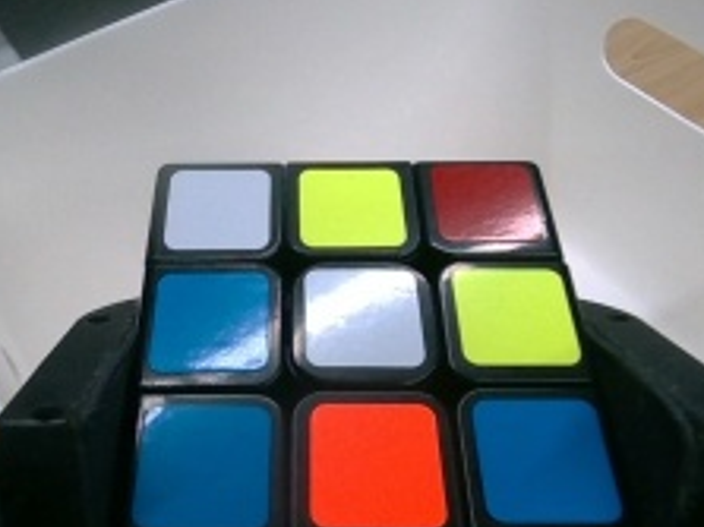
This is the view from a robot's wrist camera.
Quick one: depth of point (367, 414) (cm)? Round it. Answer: About 8 centimetres.
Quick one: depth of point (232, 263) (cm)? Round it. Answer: Roughly 9 centimetres.
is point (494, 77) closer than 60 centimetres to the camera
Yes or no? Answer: Yes.
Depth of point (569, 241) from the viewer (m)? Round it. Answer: That's 0.35 metres.
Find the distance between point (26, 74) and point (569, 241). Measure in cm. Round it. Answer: I get 26 centimetres.
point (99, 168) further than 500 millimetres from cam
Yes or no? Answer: No.
